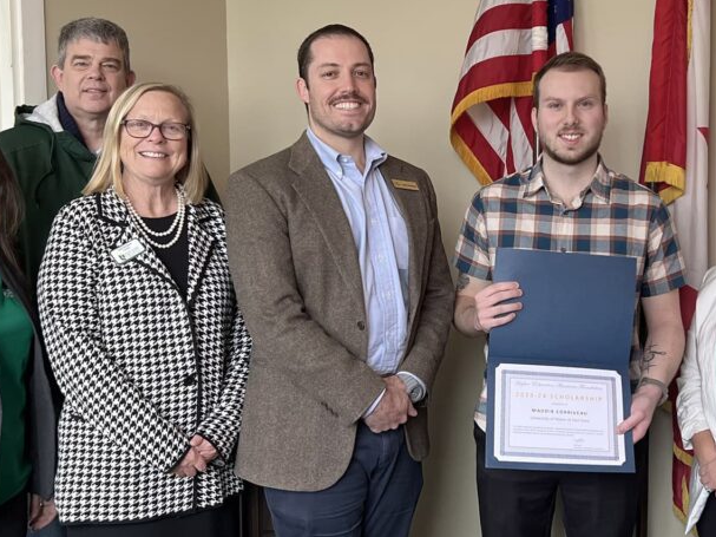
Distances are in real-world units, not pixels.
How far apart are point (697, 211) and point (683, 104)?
307 millimetres

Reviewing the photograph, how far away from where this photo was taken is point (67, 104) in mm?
2711

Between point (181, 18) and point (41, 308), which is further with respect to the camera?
point (181, 18)

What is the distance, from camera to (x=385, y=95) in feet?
11.0

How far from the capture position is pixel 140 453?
2.09m

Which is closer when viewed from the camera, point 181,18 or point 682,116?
point 682,116

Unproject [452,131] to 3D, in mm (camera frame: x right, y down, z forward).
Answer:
(307, -445, 3006)

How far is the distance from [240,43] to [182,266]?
1.83 meters

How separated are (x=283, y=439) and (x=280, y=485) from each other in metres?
0.11

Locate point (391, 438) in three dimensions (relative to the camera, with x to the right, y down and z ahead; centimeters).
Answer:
(8, 41, 223)

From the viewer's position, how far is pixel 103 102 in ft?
8.73

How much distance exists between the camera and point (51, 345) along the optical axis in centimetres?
212

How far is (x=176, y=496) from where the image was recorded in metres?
2.15

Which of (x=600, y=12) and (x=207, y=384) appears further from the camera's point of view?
(x=600, y=12)

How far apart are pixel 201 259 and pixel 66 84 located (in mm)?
835

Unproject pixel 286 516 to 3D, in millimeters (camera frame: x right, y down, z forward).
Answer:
(-165, 578, 2209)

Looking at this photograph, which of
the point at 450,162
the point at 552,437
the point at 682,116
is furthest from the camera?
the point at 450,162

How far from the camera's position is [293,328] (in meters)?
2.11

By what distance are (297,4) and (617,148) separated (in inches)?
56.3

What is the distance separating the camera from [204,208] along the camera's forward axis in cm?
229

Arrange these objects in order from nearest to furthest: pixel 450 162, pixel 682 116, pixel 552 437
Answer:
pixel 552 437 → pixel 682 116 → pixel 450 162

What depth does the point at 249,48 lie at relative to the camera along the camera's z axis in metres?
3.75

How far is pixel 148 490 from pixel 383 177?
3.03ft
